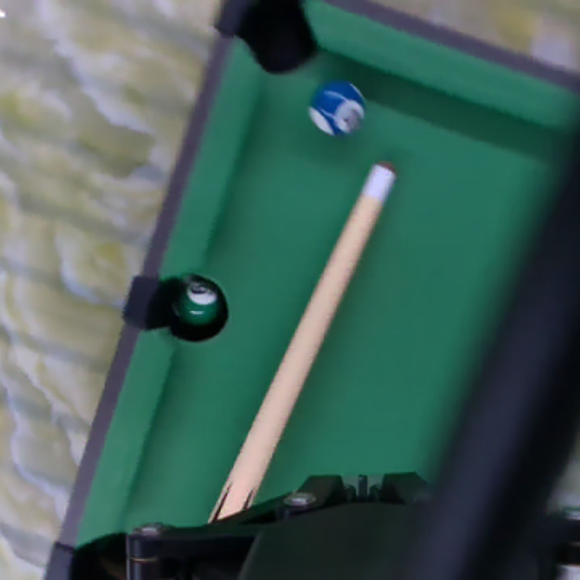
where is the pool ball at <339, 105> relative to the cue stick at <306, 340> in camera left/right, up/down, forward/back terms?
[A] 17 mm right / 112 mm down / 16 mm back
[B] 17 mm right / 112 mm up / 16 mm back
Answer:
[B]
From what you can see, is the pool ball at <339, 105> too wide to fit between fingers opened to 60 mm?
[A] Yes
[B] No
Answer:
[B]
